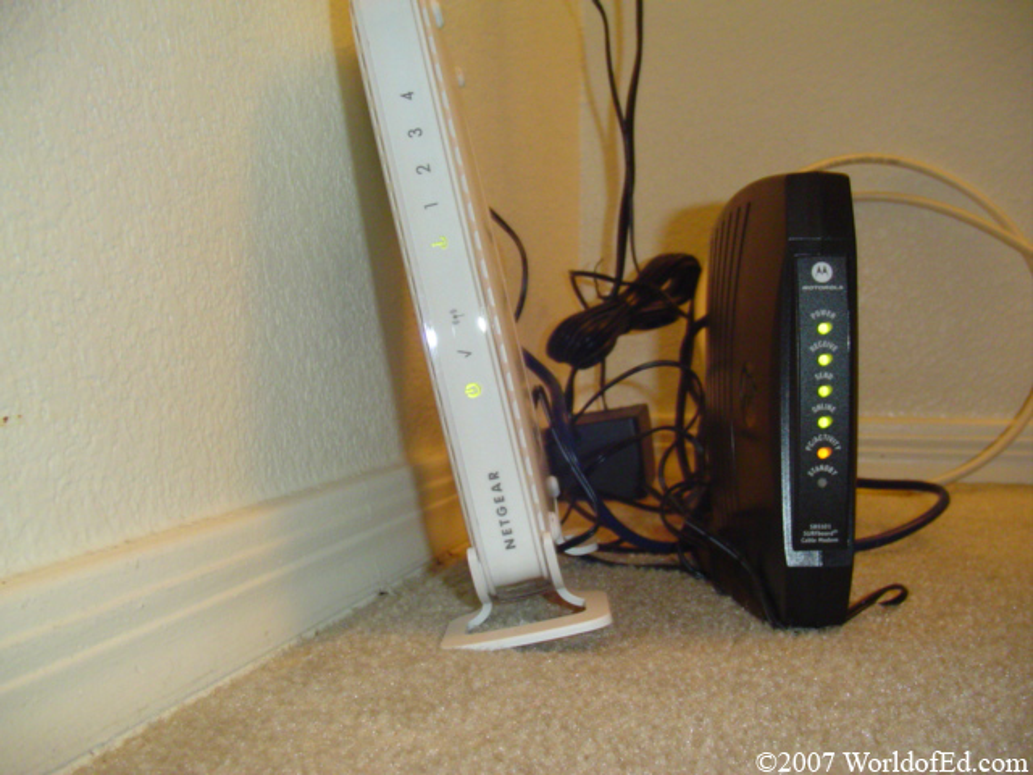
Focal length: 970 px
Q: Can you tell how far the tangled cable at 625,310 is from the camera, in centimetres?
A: Around 51 cm.
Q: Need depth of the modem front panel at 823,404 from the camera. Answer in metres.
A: About 0.31 m from the camera.
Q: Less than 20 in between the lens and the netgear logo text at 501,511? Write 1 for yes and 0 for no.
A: 1
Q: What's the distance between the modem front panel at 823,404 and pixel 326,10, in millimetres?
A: Just about 239 mm.
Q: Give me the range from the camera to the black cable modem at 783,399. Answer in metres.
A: Approximately 0.32 m.
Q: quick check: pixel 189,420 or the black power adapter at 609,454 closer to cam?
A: Looks like pixel 189,420.
